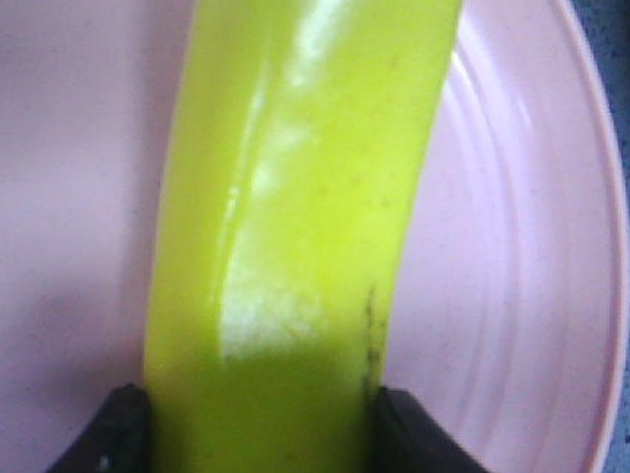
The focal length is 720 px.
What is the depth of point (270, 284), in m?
0.108
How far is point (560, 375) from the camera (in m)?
0.160
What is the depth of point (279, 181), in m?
0.108
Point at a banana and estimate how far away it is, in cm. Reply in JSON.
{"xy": [320, 49], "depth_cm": 10.8}
